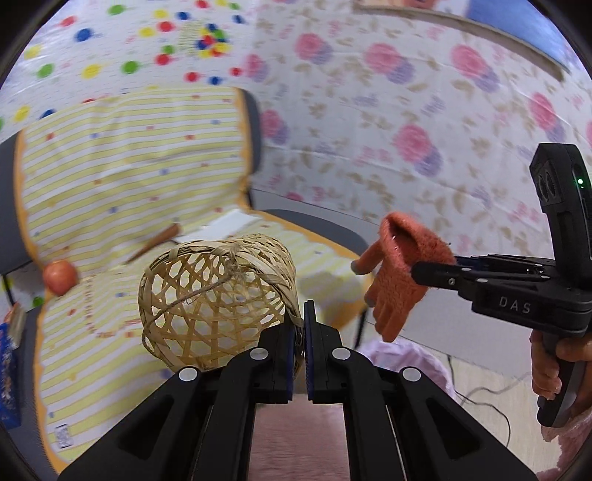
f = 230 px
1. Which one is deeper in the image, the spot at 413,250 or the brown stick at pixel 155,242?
The brown stick at pixel 155,242
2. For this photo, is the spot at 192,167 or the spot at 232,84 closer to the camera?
The spot at 192,167
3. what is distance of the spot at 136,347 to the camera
About 198 millimeters
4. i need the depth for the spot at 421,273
About 155 millimeters
